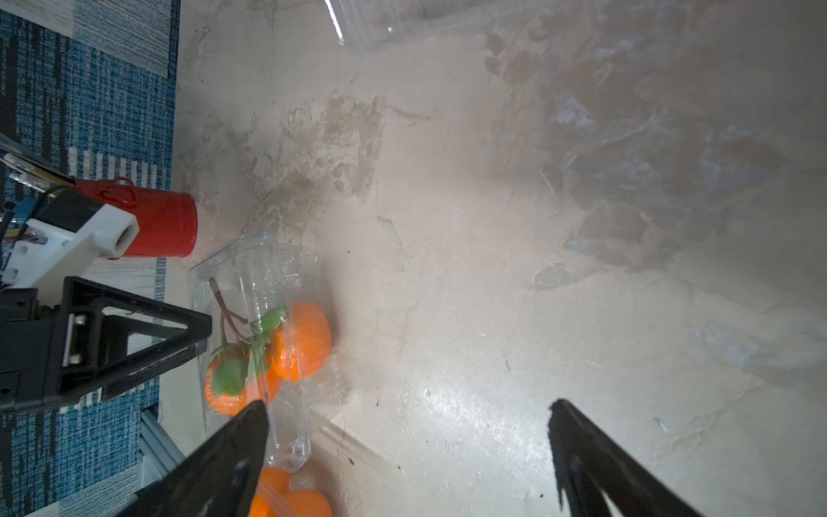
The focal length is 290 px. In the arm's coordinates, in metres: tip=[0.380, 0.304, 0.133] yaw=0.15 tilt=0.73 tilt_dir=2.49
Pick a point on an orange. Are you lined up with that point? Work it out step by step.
Orange: pixel (308, 325)
Spot straight below the gripper: (503, 344)
Offset right in the image ≈ -0.158 m
Offset up in the image ≈ 0.001 m
Image right, in the arm's axes = (cos(yaw), sin(yaw)) = (cos(0.15), sin(0.15)) = (0.989, 0.149)
Image up, in the arm's axes = (-sin(yaw), cos(yaw)) = (-0.149, 0.989)
Move = offset right · image right + offset up · image up = -0.158 · (0.989, 0.149) + 0.001 · (-0.149, 0.989) = (-0.156, -0.023) m
Goal = tip + move = (0.380, 0.304) + (-0.156, -0.023) = (0.224, 0.281) m
Length of the move = √((-0.156)² + (-0.023)²) = 0.158 m
Lined up (within 0.02 m)? 0.158 ≥ 0.02, so no
